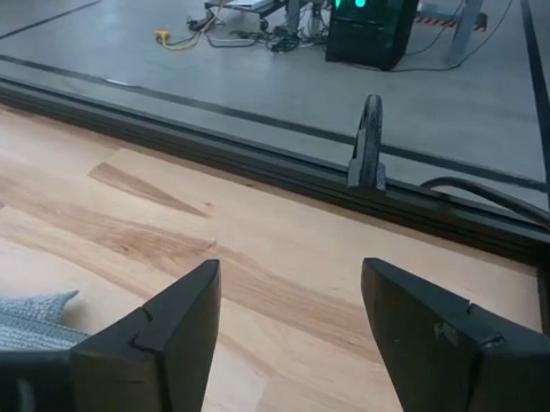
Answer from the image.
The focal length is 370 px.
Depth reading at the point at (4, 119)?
12.7 inches
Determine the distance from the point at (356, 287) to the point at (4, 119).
13.2 inches
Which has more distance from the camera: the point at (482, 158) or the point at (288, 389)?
the point at (482, 158)
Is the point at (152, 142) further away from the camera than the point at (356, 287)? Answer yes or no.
yes
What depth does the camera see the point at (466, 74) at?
94.2 inches
